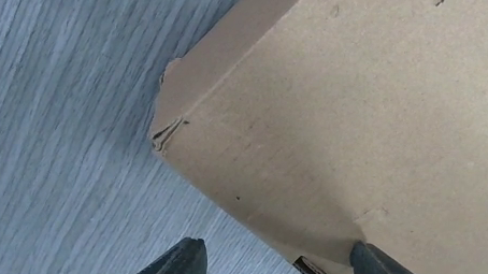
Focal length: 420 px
Say how far the tool tip is from the box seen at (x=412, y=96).
About 0.068 m from the box.

